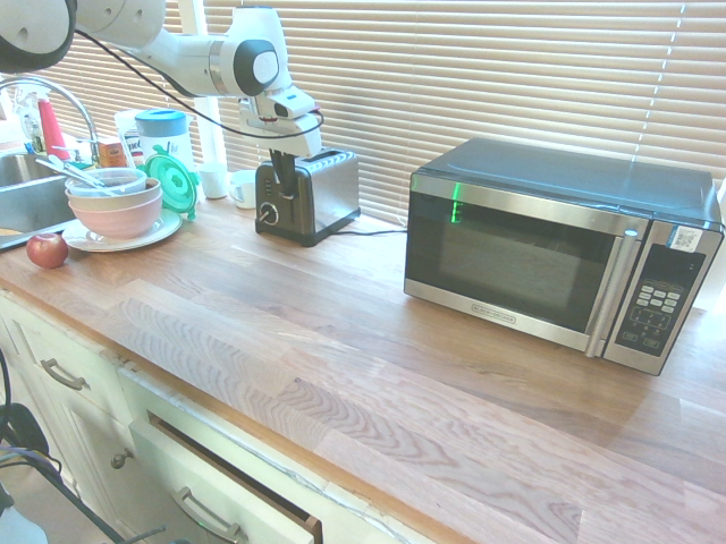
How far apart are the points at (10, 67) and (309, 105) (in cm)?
49.8
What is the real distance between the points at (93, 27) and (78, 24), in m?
0.01
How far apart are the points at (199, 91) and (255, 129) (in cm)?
16.8
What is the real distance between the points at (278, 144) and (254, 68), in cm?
19.4
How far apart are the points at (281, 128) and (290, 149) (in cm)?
4.1
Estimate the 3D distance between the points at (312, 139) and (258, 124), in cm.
14.4
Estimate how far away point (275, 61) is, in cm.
74.2
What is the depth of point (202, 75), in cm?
71.7
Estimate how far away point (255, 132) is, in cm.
91.1
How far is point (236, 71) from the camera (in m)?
0.69
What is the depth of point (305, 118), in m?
0.82
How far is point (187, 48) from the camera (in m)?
0.71
